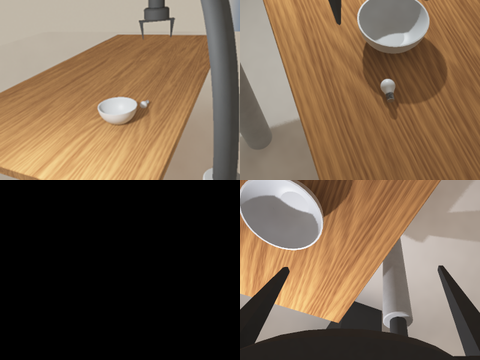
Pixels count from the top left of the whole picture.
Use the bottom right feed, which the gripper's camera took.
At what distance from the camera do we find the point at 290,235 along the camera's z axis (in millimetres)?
379

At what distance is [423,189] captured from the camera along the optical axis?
31.4 cm

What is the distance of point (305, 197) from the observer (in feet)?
1.134

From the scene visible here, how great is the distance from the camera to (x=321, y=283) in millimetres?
502

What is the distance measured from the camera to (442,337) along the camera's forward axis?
176.6cm

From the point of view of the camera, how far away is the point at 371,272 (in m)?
0.459

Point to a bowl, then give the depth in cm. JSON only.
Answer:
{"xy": [281, 211], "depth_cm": 37.1}

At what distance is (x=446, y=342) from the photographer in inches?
72.14
